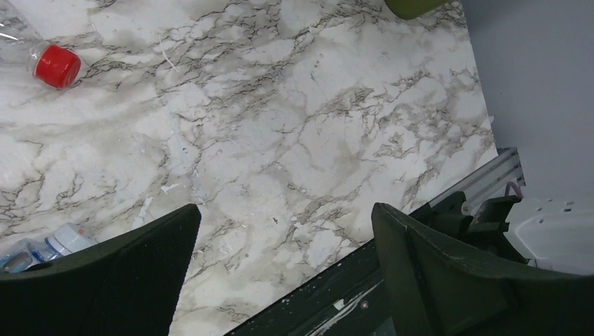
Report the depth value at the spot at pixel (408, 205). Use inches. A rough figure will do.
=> 19 in
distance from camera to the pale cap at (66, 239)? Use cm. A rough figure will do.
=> 24 cm
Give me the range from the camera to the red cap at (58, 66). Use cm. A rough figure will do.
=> 24 cm
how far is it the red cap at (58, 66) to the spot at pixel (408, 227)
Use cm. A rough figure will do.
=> 28 cm
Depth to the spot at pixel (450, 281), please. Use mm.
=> 75 mm
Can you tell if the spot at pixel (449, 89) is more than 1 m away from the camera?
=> no
